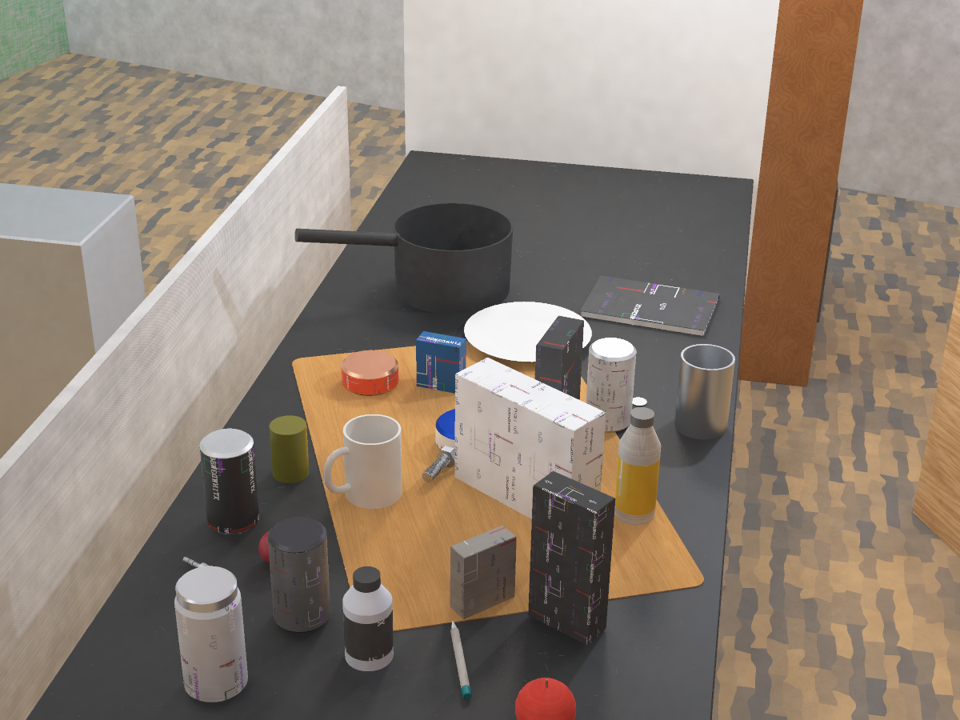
Of the pair the box at pixel <482, 571> and the can at pixel <611, 381>, the one farther out is the can.
The scene depth at the bolt at pixel <440, 463> is 1.91 m.
The range from the camera to the spot at pixel <291, 484> is 1.89 m.
The spot at pixel <123, 425> appears at a camera distance of 2.02 m.
The spot at pixel <506, 223> has a depth from the camera of 2.40 m.
Relative to the camera, the spot at pixel <625, 362> sits at a depth of 1.96 m.
